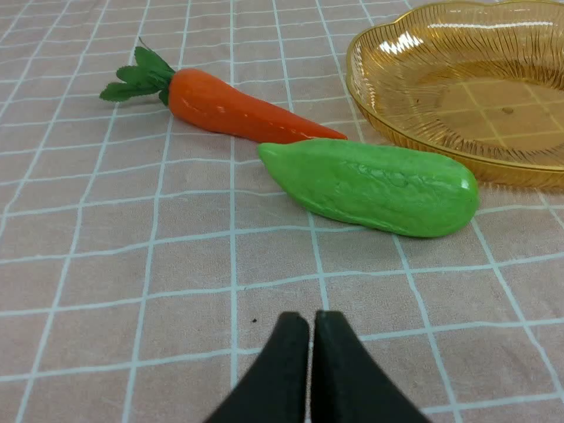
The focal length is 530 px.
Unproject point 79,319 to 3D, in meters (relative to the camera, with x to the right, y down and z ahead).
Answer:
(-0.107, 0.057, 0.284)

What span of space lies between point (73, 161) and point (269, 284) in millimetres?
192

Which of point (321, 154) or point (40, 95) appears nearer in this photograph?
point (321, 154)

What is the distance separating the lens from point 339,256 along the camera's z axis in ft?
0.997

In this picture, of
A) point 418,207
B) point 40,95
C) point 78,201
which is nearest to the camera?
point 418,207

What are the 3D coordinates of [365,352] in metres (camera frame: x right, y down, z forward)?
(0.015, 0.025, 0.094)

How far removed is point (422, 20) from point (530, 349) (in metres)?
0.294

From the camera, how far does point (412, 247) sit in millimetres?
306

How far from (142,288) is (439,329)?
0.527 feet

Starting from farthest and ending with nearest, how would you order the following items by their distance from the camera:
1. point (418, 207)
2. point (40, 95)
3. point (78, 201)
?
1. point (40, 95)
2. point (78, 201)
3. point (418, 207)

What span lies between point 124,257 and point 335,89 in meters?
0.233

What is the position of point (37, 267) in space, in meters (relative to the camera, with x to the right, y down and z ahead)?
(-0.142, 0.032, 0.315)

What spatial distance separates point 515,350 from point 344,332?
188 mm

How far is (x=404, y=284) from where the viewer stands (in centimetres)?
28.7

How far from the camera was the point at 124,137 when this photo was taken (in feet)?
1.359

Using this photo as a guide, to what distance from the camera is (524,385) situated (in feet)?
0.785

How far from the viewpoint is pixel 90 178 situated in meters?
0.377

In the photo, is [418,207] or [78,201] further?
[78,201]

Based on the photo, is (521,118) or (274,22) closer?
(521,118)

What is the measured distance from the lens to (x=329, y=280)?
291 mm

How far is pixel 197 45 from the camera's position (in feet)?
1.721

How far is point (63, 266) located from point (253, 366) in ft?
0.836

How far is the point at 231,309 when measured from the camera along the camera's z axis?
28.2 cm
